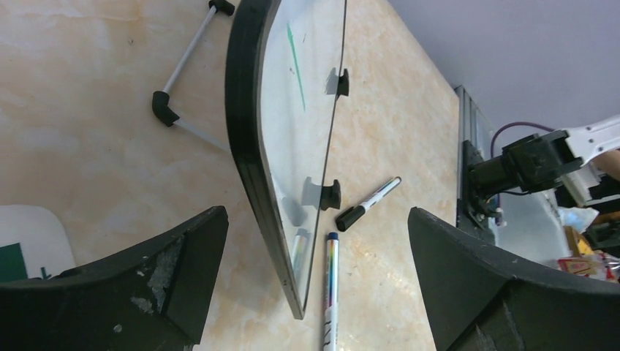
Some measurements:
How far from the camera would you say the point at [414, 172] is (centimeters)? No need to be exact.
~46cm.
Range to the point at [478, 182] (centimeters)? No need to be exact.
~56cm.
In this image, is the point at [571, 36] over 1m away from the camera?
No.
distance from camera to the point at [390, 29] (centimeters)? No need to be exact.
~60cm.
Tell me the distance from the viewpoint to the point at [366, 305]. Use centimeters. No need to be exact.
~29cm.
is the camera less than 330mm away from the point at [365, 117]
No.
